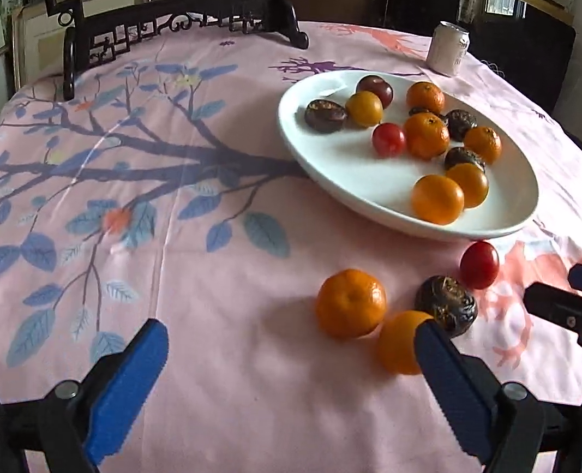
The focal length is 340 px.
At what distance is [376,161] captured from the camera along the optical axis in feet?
0.93

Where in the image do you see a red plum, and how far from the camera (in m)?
(479, 263), 0.197 m

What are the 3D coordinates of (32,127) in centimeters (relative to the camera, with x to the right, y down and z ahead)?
(-32.3, -13.3, 31.0)

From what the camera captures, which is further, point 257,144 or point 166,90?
point 166,90

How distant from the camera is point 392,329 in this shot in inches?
6.31

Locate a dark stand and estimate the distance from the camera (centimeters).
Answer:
[188,5], 41.2 centimeters

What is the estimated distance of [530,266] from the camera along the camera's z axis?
0.23m

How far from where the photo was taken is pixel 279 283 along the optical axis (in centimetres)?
20.4

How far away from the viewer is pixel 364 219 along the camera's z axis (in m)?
0.24

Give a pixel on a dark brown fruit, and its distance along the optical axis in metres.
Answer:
(448, 306), 0.178 metres

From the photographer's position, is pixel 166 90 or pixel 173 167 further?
pixel 166 90

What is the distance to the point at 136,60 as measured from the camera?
1.379ft

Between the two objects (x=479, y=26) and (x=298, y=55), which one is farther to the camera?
(x=479, y=26)

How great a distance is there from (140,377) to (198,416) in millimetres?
73

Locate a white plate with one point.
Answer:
(345, 189)

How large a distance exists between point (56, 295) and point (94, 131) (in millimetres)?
204

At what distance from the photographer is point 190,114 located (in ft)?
1.06

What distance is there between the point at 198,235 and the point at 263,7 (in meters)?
0.47

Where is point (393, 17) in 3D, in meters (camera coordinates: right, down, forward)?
(0.374, -0.794, 0.989)

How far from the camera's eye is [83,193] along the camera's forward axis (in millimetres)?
241

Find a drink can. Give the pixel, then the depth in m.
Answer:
(448, 48), 0.451 m

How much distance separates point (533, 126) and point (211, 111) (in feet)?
1.52
